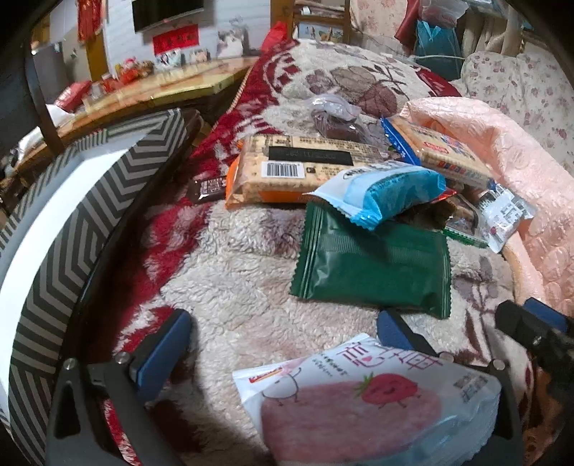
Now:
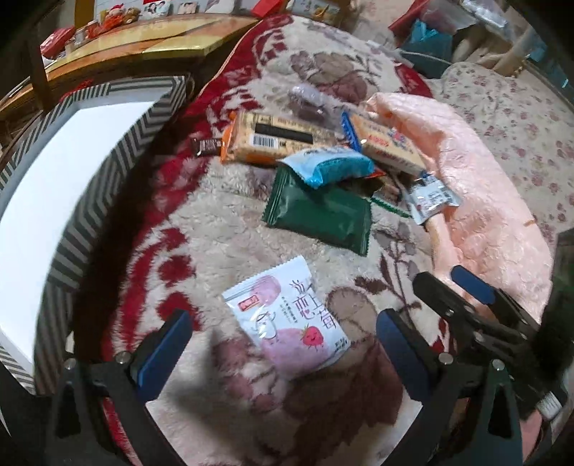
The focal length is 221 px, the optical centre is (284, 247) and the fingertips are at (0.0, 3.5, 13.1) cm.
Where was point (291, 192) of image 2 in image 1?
[332, 242]
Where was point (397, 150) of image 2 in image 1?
[459, 157]
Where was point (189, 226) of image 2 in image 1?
[185, 305]
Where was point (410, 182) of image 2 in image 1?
[477, 198]
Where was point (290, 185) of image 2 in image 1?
[329, 231]
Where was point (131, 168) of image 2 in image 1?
[115, 225]
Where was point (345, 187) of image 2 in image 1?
[404, 220]
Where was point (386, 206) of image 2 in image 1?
[462, 238]
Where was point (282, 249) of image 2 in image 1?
[325, 335]
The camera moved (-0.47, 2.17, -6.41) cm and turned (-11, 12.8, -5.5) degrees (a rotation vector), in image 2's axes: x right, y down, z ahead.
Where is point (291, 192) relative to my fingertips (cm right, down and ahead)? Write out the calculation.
In image 1: (332, 242)
Lens distortion: too large to triangulate
Depth: about 17.3 cm
Right of the camera = (x - centre x) * depth / focal length = (291 - 284) * 17.3 / 221 = 0.5 cm
Down from the camera = (y - centre y) * depth / focal length = (192 - 247) * 17.3 / 221 = -4.3 cm
From the fingertips = (right, down, depth) - fingertips = (0.5, -4.3, 17.3) - (0.0, 3.5, 13.1) = (0.5, -7.8, 4.2) cm
Between the fingers? no
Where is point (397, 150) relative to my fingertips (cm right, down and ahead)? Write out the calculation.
In image 1: (459, 157)
Lens distortion: too large to triangulate
Depth: about 21.0 cm
Right of the camera: about 12.9 cm
Down from the camera: about -11.1 cm
From the fingertips = (right, down, depth) - fingertips = (12.9, -11.1, 21.0) - (0.0, 3.5, 13.1) = (12.9, -14.6, 7.9) cm
Between the fingers? no
